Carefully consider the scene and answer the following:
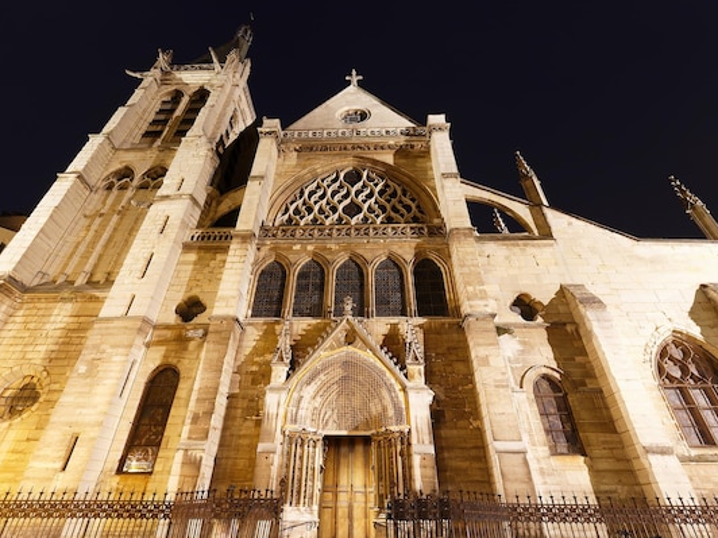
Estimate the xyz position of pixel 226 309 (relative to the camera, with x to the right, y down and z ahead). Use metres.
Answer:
(-3.61, 1.09, 10.26)

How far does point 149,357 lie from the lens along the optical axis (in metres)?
10.3

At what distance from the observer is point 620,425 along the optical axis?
8935mm

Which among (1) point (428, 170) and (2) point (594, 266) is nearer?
(2) point (594, 266)

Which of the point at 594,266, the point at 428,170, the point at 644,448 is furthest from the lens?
the point at 428,170

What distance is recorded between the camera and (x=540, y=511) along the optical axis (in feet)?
23.1

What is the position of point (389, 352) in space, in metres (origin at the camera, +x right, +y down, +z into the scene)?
(0.80, 2.21, 10.20)

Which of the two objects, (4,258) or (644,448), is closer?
(644,448)

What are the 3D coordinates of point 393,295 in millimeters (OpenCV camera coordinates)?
(1032, 812, 11658)

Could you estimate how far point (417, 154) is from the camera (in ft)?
50.5

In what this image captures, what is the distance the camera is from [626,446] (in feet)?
28.6

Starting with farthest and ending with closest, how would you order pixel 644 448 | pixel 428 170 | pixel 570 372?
pixel 428 170 → pixel 570 372 → pixel 644 448

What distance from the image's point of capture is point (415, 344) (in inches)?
375

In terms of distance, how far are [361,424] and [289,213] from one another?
316 inches

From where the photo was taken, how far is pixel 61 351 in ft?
35.1

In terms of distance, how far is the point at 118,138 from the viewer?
17.2 metres

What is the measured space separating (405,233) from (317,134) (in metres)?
6.52

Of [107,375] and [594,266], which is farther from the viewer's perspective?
[594,266]

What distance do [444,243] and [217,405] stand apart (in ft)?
26.6

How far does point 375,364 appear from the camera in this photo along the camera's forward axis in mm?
9371

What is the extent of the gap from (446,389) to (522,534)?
125 inches

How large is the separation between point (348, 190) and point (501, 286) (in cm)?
677

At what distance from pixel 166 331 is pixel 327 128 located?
1058 cm
